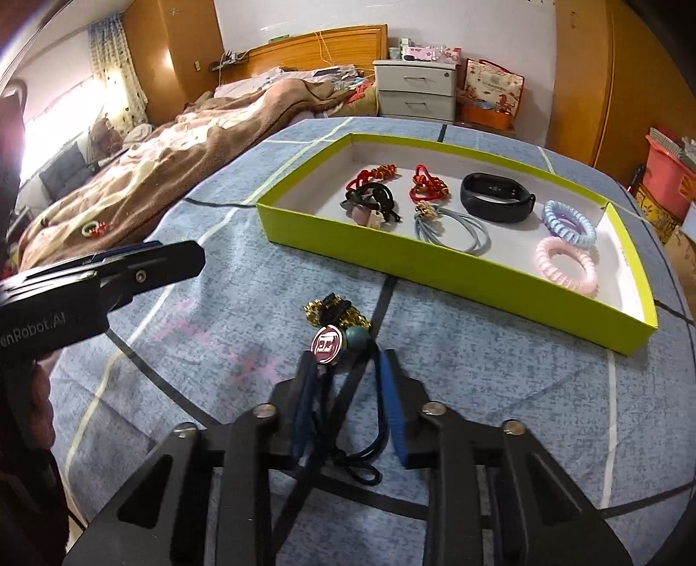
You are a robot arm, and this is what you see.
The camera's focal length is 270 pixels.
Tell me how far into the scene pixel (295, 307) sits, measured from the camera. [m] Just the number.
0.152
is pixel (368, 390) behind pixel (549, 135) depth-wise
No.
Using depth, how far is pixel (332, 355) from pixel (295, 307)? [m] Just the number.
0.043
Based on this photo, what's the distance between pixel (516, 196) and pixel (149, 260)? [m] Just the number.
0.262
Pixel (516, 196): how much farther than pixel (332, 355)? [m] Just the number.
0.068
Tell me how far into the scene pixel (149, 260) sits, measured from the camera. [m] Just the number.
0.091
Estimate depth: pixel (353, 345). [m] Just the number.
0.124
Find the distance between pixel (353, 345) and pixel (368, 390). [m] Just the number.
0.023
